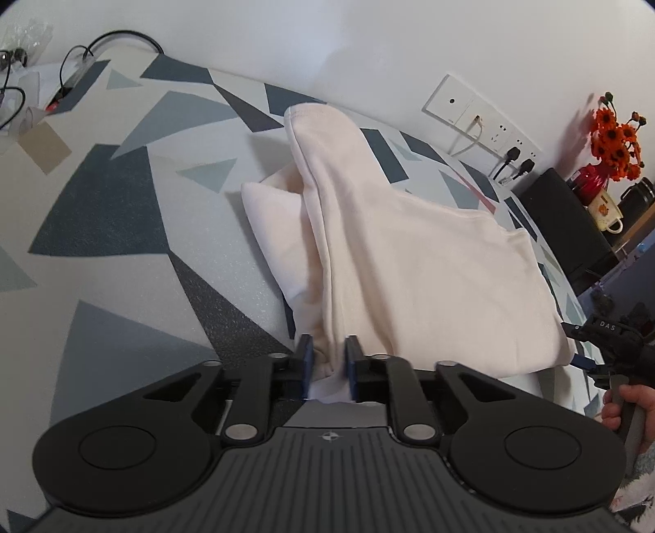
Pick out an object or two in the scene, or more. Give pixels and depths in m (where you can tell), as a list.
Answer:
- geometric-patterned cover [123,246]: 0.168 m
- cream garment [409,267]
- mug [606,209]

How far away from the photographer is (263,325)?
0.183 m

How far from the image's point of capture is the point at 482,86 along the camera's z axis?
476 millimetres

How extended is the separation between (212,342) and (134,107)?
0.281m

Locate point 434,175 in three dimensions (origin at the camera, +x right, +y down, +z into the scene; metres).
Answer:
(0.179, -0.156, 0.475)

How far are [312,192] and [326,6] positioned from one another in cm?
36.0

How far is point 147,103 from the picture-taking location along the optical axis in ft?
0.866

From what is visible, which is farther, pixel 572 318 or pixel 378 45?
pixel 572 318

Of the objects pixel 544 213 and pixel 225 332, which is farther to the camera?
pixel 544 213

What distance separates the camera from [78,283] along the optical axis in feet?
0.456

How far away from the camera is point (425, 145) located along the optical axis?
552 millimetres

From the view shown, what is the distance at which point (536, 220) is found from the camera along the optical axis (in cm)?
68.3

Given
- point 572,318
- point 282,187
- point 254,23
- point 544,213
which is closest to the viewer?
point 282,187

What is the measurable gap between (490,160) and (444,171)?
0.803 feet

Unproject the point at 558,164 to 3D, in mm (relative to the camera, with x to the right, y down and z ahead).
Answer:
(694, -315, 687)

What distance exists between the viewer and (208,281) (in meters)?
0.183

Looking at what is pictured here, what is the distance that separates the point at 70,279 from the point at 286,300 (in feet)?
0.471

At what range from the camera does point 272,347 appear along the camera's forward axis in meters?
0.178
